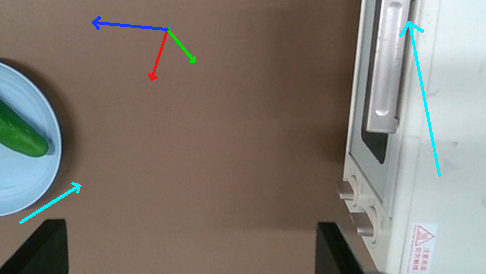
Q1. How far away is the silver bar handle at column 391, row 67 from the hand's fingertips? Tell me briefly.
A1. The silver bar handle at column 391, row 67 lies roughly 10.5 inches from the fingertips.

